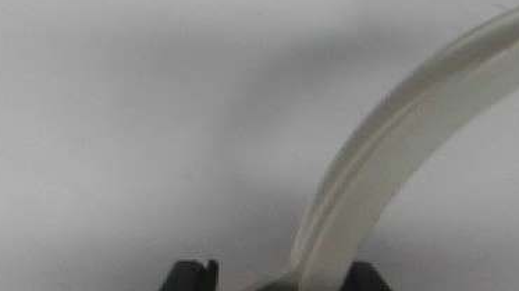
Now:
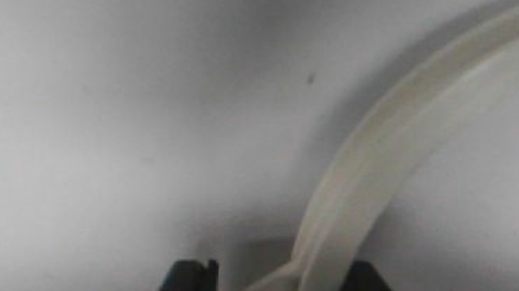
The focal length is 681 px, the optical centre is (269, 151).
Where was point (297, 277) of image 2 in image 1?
moved
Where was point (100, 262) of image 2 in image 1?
out of view
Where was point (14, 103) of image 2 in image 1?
out of view
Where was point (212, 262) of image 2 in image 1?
on the gripper
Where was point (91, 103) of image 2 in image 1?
out of view
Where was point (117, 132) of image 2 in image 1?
out of view
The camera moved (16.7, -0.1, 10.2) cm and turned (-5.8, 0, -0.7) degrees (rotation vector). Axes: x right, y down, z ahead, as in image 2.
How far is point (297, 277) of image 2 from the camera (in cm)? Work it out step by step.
Same point in image 1: it moved, so can't triangulate
Depth by eye ≈ 11.7 cm
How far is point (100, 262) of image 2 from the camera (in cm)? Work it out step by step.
Same point in image 1: out of view, so can't triangulate
Depth by eye ≈ 13.4 cm
